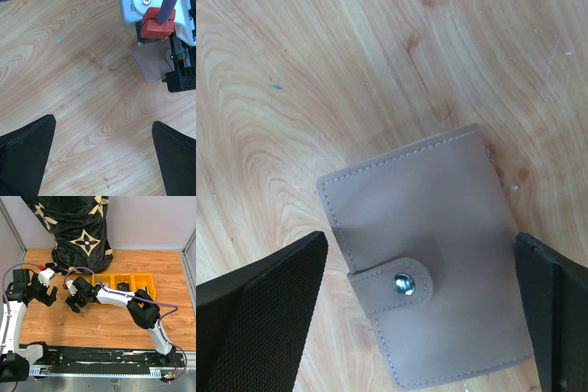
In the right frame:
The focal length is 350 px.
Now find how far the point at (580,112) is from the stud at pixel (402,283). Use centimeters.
10.7 cm
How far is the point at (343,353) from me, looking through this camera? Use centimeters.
19.1 cm
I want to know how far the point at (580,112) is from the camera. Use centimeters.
14.6 cm
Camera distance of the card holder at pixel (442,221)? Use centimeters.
14.4 cm
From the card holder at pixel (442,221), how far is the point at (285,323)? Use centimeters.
6.8 cm
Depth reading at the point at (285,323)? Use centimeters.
11.3 cm
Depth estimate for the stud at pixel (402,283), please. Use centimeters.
14.7 cm
